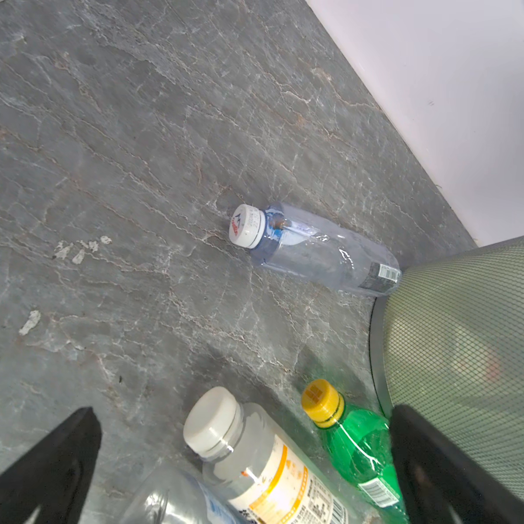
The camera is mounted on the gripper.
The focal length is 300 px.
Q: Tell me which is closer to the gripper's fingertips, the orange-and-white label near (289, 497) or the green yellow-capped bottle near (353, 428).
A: orange-and-white label
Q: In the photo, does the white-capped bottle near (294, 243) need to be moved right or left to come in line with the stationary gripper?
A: left
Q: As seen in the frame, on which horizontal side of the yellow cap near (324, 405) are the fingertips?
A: left
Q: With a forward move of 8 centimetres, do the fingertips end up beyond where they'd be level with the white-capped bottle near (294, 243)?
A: Nope
